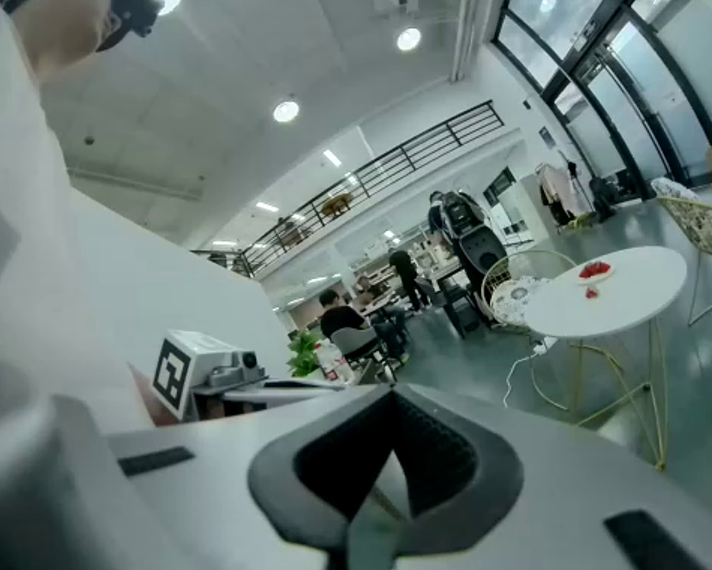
Query: I want to know how far the plate @ x=598, y=269 is from the camera.
Result: 0.45 metres.
Query: I want to know how far point x=230, y=179 is from the camera.
Result: 5.25 metres.
Query: I want to know how far point x=314, y=110 is from the camera.
Result: 4.45 metres.
